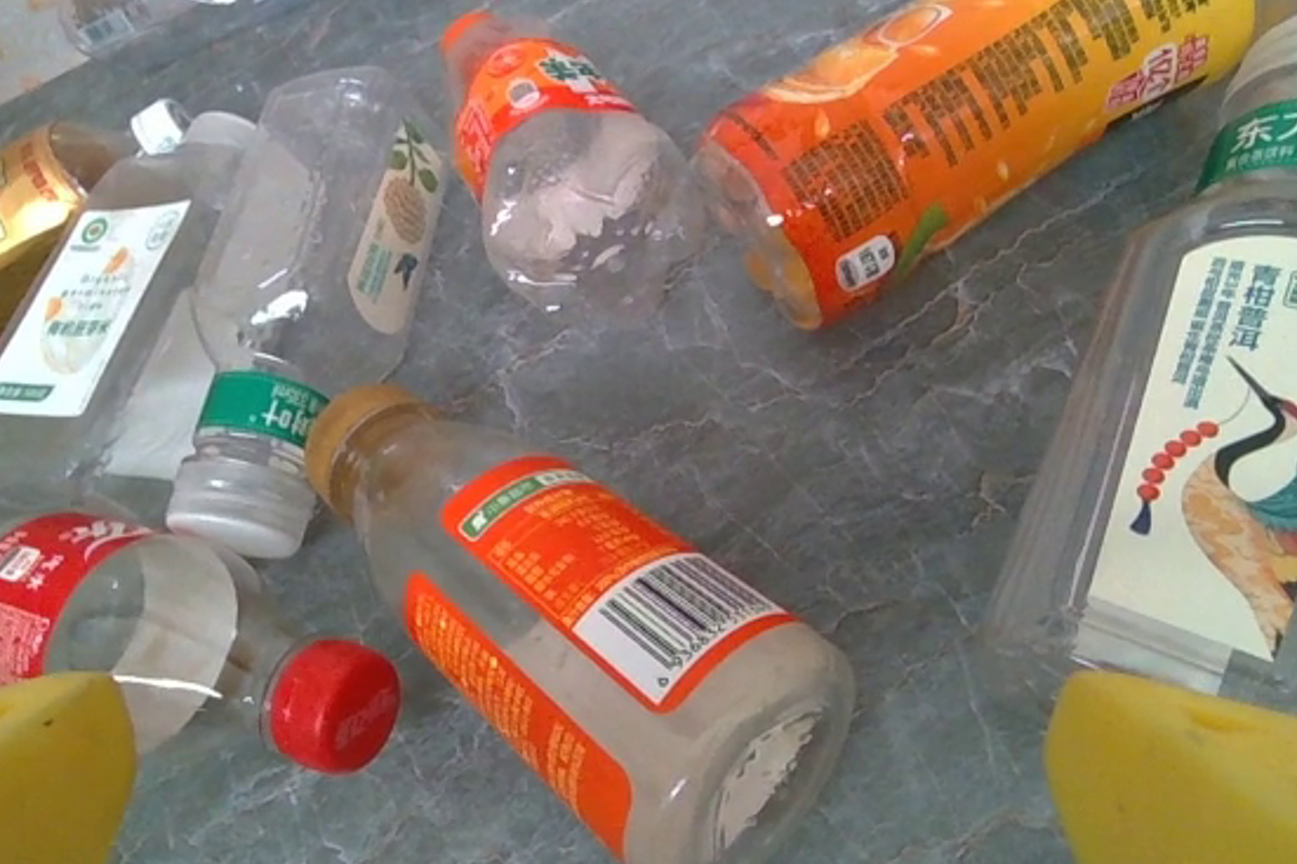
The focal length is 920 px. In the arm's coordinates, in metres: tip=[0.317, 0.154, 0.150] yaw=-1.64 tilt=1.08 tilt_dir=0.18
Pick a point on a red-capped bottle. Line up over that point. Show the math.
Red-capped bottle: pixel (130, 625)
Going straight down, the gripper lands at: (849, 840)
Offset right in the picture ~ -0.168 m
Offset up in the picture ~ 0.053 m
Picture right, in the arm's axes = (cos(yaw), sin(yaw)) = (cos(-1.64), sin(-1.64)) = (-0.069, -0.998)
Picture up, in the arm's axes = (-sin(yaw), cos(yaw)) = (0.998, -0.069)
Move = offset right * picture right + offset up * picture up = -0.168 * (-0.069, -0.998) + 0.053 * (0.998, -0.069) = (0.064, 0.164) m
Goal = tip + move = (0.317, 0.154) + (0.064, 0.164) = (0.381, 0.318) m
Distance to move = sqrt(0.064**2 + 0.164**2) = 0.176 m
Lined up already (within 0.02 m)? 0.176 >= 0.02, so no
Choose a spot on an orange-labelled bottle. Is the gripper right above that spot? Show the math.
Orange-labelled bottle: pixel (601, 636)
Going straight down, the gripper lands at: (849, 840)
Offset right in the picture ~ -0.029 m
Offset up in the picture ~ 0.031 m
Picture right, in the arm's axes = (cos(yaw), sin(yaw)) = (cos(-1.64), sin(-1.64)) = (-0.069, -0.998)
Picture up, in the arm's axes = (-sin(yaw), cos(yaw)) = (0.998, -0.069)
Move = offset right * picture right + offset up * picture up = -0.029 * (-0.069, -0.998) + 0.031 * (0.998, -0.069) = (0.033, 0.027) m
Goal = tip + move = (0.317, 0.154) + (0.033, 0.027) = (0.350, 0.181) m
Distance to move = sqrt(0.033**2 + 0.027**2) = 0.043 m
Lined up (within 0.02 m)? 0.043 >= 0.02, so no
